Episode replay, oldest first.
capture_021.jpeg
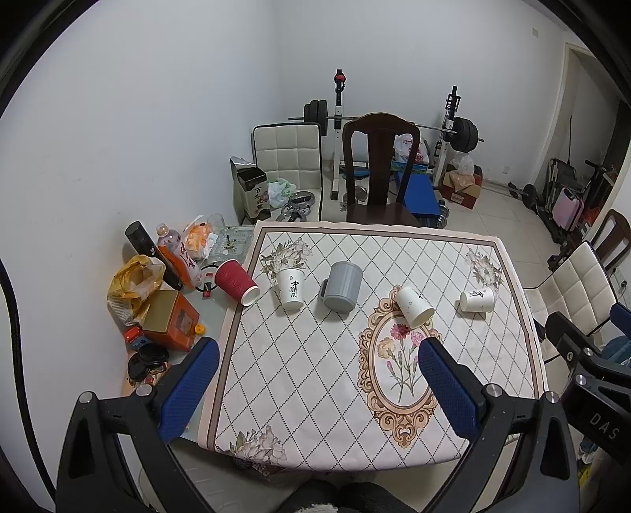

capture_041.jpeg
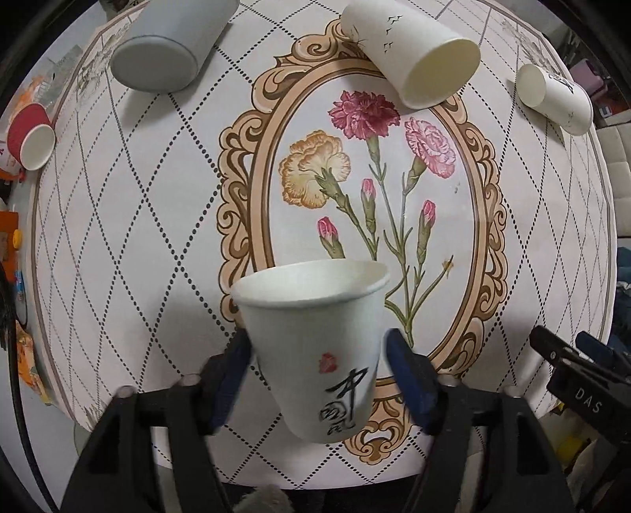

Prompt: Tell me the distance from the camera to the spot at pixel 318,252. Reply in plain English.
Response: Depth: 14.8 cm.

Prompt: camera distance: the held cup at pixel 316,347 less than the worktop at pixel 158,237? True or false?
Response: true

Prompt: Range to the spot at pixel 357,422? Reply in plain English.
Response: Looks like 10.3 cm.

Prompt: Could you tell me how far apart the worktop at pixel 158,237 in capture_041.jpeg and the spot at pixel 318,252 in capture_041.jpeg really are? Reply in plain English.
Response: Straight line: 11.5 cm.

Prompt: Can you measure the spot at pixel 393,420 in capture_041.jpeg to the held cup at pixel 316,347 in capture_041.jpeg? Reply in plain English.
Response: I'd say 13.2 cm.

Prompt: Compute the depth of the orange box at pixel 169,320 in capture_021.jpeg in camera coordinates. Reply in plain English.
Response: That's 46.5 cm.

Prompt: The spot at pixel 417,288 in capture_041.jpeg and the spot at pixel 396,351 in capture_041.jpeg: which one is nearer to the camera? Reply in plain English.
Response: Looks like the spot at pixel 396,351 in capture_041.jpeg.

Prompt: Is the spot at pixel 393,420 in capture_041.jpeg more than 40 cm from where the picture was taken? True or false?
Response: false

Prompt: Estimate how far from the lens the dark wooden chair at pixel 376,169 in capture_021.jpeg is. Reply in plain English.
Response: That's 122.4 cm.

